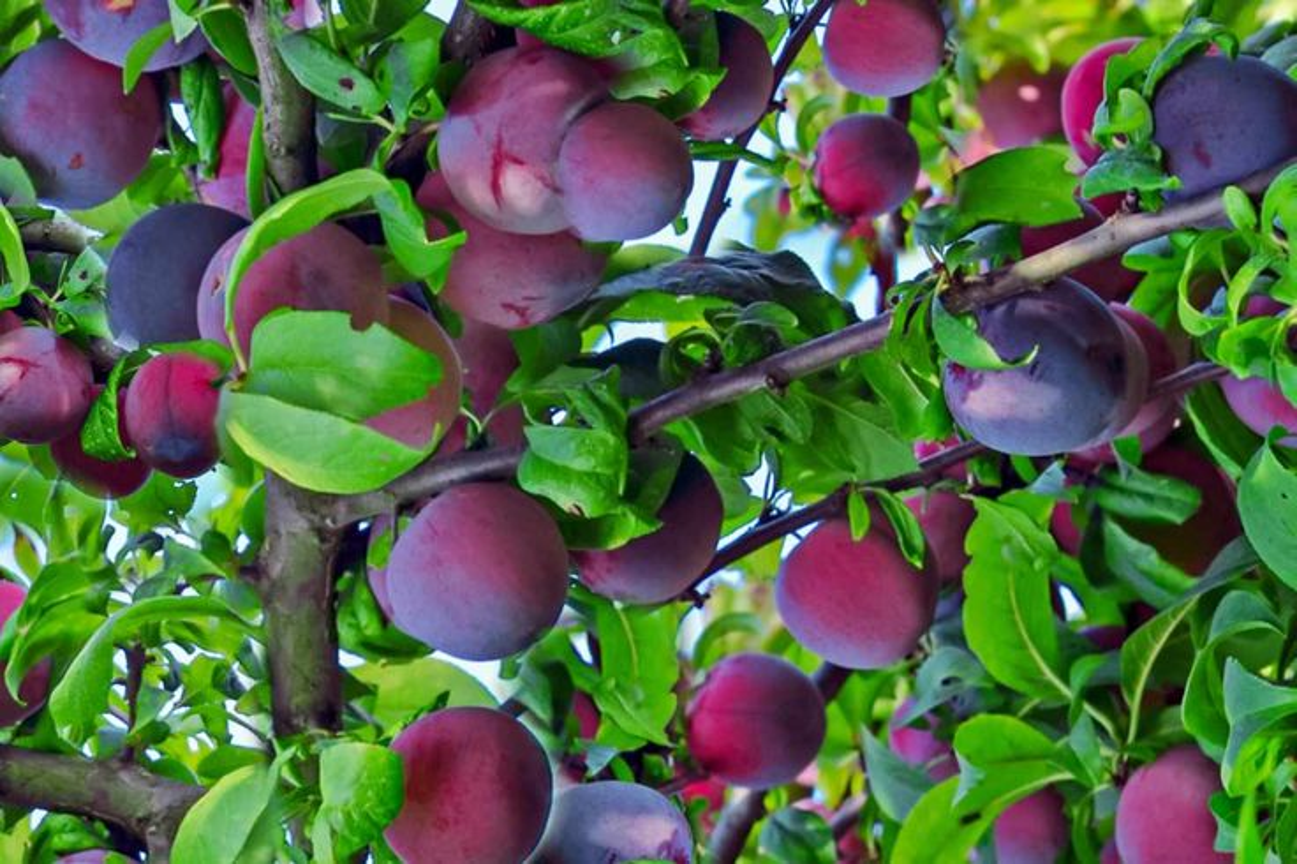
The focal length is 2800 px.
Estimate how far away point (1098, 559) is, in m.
0.918
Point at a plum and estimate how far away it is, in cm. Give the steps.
Pixel: (1054, 379)
Opposite edges: (952, 415), (1137, 339)
Size in pixels = √((1137 - 952)² + (415 - 339)²) = 200 px
Physical size ≈ 5.3 cm
Depth = focal length · physical size / size in pixels = 2800 · 5.3 / 200 = 74.2 cm
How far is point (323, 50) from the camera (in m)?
0.716
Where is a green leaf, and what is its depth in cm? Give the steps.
Pixel: (314, 445)
Opposite edges: (221, 415), (404, 473)
Size in pixels = √((404 - 221)² + (473 - 415)²) = 192 px
Physical size ≈ 4.7 cm
Depth = focal length · physical size / size in pixels = 2800 · 4.7 / 192 = 68.5 cm
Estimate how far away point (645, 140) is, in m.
0.733
